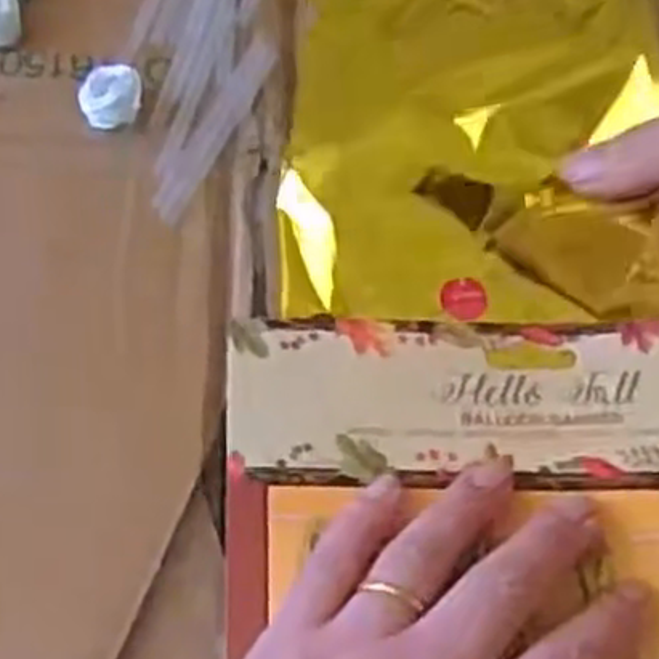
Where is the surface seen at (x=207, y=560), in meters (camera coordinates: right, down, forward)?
(-0.036, 0.068, 0.325)

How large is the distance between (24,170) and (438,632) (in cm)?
20.7

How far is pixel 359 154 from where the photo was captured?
382 millimetres

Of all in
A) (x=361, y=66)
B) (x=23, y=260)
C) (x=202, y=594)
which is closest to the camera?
(x=202, y=594)

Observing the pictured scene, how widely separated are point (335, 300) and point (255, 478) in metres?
0.065

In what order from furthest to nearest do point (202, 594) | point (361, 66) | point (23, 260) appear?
point (361, 66) → point (23, 260) → point (202, 594)

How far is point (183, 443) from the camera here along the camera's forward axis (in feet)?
1.113

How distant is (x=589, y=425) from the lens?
0.355 metres

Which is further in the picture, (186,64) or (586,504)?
(186,64)

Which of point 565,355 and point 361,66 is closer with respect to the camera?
point 565,355

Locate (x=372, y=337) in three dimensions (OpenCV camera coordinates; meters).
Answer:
(0.014, 0.003, 0.359)

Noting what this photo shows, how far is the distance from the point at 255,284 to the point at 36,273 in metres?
0.073

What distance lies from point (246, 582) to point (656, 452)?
5.18 inches

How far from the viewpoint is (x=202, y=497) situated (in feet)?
1.096

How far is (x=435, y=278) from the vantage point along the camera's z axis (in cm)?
36.9

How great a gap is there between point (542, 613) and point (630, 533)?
0.132 feet

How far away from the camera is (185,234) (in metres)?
0.371

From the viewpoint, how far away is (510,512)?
12.75 inches

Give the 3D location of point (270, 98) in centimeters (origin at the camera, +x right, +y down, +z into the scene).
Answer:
(-2.2, -8.3, 39.8)

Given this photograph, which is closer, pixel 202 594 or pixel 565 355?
pixel 202 594

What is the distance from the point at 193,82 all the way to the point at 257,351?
0.110 m

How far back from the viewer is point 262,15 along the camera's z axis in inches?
16.46

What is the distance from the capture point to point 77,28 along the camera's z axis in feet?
1.335
